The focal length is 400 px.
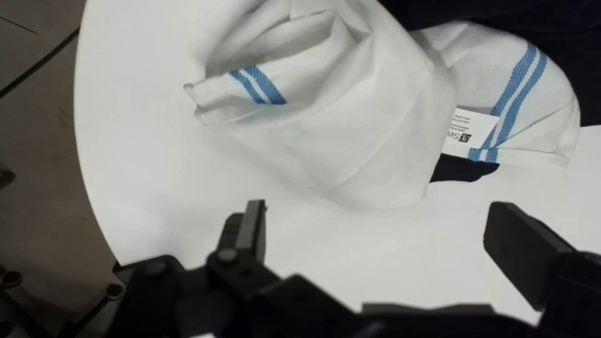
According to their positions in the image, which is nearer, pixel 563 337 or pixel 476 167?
pixel 563 337

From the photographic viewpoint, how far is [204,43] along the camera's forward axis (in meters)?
0.35

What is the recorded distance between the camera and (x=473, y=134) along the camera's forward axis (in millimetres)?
339

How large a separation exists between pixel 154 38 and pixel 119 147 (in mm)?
127

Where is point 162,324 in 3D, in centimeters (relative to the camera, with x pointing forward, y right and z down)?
(8.9, -3.0, 3.4)

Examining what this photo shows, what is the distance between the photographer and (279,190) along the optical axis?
44.9 centimetres

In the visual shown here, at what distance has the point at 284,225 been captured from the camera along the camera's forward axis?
1.576 feet

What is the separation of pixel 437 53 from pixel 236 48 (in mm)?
156

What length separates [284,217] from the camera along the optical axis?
1.552 ft

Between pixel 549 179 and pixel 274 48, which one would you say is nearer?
pixel 274 48

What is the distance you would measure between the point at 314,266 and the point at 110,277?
1557 mm

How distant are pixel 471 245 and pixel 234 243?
17.28 inches

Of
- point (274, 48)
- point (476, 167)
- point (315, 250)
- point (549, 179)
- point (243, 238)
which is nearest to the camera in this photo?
point (243, 238)

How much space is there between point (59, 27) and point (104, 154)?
3.042 feet

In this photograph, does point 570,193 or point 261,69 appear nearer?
point 261,69

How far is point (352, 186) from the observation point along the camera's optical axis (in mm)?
363

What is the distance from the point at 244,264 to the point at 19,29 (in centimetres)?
134.8

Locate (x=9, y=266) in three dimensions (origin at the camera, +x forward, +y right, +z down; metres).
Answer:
(1.758, -1.272, 0.428)

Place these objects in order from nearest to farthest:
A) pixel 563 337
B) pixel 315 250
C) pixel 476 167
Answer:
pixel 563 337, pixel 476 167, pixel 315 250

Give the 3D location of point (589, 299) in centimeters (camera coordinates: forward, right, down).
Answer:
(9.3, 6.6, 3.0)

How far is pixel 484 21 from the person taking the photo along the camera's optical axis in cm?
29.0

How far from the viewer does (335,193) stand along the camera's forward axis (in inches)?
14.95

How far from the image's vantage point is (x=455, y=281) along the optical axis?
53.3 centimetres
